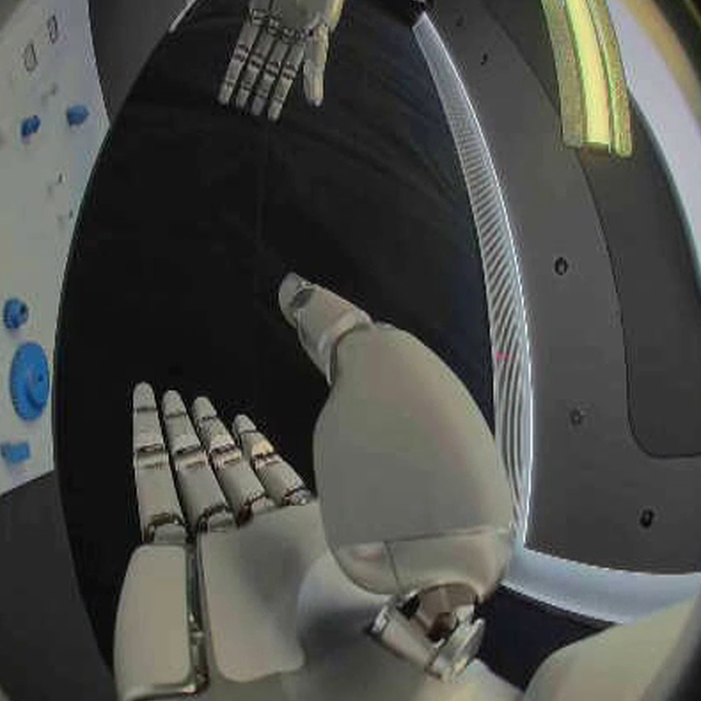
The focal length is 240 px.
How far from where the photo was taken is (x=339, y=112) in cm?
81.8

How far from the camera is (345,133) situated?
2.673 feet

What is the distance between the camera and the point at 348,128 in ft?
2.722

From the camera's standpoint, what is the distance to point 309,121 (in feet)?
2.378

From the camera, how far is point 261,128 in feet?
2.008

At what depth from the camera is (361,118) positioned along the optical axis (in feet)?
2.907
